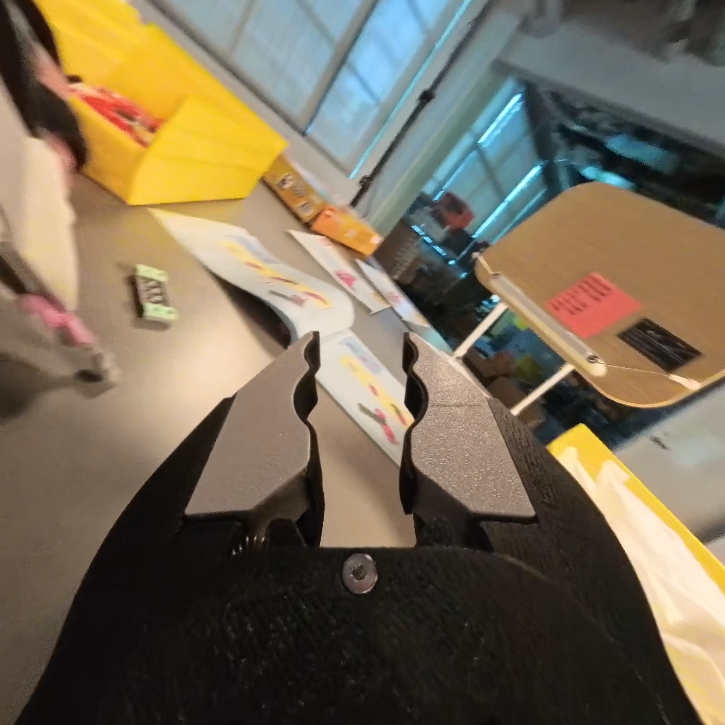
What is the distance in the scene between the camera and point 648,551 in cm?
21.0

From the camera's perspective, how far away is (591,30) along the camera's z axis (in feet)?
8.11

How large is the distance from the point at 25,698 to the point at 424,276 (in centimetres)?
475.1

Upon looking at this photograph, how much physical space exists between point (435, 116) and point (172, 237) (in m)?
3.85

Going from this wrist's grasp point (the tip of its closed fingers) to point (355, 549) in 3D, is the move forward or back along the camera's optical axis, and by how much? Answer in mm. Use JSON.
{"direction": "back", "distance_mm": 100}

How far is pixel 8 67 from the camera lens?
109mm

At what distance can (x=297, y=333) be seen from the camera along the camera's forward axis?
25.5 centimetres

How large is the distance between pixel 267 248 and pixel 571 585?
0.42 m

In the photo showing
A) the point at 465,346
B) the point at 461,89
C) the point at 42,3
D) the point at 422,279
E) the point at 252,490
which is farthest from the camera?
the point at 422,279

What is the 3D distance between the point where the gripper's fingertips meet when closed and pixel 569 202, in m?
0.54

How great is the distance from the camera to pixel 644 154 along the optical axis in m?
2.96

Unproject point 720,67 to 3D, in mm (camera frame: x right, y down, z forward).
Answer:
(2366, -1951, 2011)

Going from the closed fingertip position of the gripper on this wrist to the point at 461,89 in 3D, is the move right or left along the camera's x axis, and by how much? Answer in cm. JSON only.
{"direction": "right", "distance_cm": 96.8}

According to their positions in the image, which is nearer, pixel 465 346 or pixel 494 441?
pixel 494 441

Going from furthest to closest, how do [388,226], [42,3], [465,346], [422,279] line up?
[422,279] → [388,226] → [465,346] → [42,3]

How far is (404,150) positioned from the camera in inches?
131.48

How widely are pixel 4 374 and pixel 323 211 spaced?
57.0 cm

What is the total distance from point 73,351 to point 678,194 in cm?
496.3

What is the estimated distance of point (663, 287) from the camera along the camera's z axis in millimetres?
383

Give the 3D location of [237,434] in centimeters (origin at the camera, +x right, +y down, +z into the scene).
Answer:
(-3.3, 1.9, 8.1)

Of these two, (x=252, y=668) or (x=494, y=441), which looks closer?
(x=252, y=668)

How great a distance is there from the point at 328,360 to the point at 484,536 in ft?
0.80

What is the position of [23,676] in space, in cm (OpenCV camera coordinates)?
(-8.8, 8.1, 7.9)

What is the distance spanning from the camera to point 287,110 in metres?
2.76

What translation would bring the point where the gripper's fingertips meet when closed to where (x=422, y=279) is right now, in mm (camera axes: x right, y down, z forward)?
(892, -1216, 4380)

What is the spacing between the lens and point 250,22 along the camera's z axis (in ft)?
7.38

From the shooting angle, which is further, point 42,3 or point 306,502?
point 42,3
